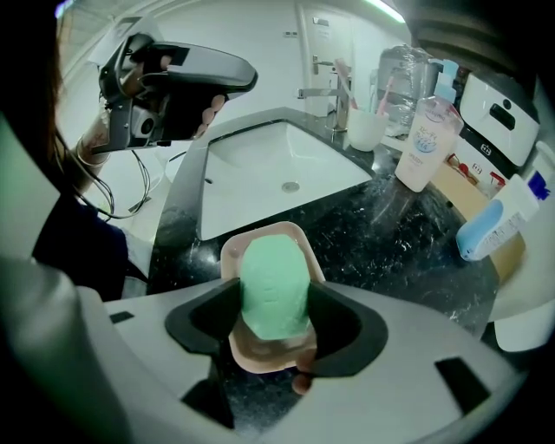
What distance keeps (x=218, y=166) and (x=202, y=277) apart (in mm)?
335

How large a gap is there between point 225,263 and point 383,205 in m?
0.21

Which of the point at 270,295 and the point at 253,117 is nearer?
the point at 270,295

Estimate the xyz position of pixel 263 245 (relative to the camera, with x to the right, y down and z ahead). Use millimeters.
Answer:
(-12, 26, 112)

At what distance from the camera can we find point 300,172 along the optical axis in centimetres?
39.9

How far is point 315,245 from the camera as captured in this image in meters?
0.13

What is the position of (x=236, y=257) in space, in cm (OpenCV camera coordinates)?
(-4.2, 4.2, 13.0)

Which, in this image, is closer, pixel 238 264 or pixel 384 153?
pixel 238 264

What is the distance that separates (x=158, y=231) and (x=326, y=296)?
10.15 inches

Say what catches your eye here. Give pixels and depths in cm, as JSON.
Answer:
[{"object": "pink soap dish", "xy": [228, 257], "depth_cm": 12.6}]

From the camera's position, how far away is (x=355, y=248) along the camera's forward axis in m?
0.12

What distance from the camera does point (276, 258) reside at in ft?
0.34

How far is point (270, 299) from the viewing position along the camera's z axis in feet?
0.31

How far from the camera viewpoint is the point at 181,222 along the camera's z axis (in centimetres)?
18.1

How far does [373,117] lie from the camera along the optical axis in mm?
166

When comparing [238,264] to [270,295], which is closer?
[270,295]

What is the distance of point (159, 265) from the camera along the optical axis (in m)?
0.14

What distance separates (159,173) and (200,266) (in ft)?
6.05
